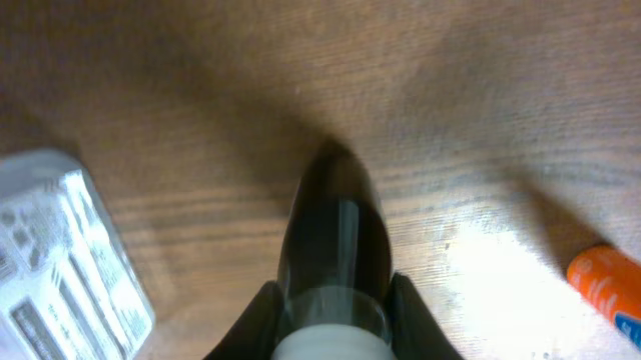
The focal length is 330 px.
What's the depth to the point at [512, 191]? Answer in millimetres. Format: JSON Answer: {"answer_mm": 148}
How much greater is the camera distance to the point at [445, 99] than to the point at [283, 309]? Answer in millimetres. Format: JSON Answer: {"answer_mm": 57}
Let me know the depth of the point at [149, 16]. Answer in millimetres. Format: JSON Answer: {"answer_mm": 132}
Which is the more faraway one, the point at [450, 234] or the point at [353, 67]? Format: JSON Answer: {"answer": "point at [450, 234]"}
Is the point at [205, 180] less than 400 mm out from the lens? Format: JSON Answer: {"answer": true}
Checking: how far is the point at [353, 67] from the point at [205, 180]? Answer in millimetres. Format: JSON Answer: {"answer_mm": 85}
